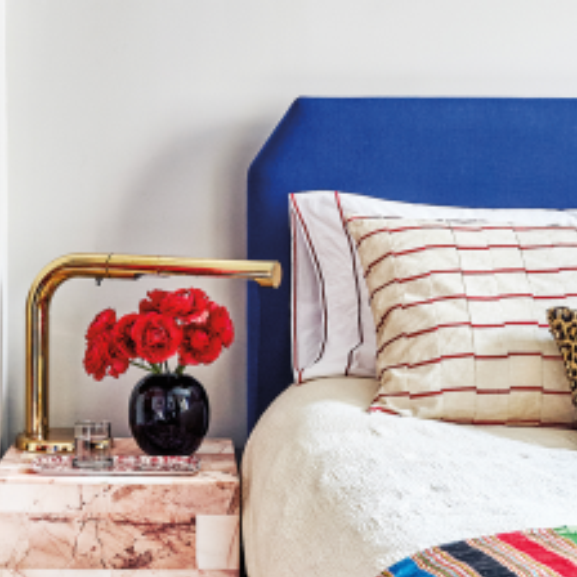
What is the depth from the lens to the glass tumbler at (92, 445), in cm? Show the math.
Edges: (92, 421), (92, 470)
Physical size across the view: about 10.4 cm
Size in pixels = 470 - 421 = 49 px
Focal length: about 940 px
Distance = focal length * physical size / size in pixels = 940 * 10.4 / 49 = 199.5 cm
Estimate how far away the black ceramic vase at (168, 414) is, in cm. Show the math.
Edges: (168, 374), (168, 455)
Physical size across the view: about 17.0 cm
Size in pixels = 455 - 374 = 81 px
Distance = focal length * physical size / size in pixels = 940 * 17.0 / 81 = 197.3 cm
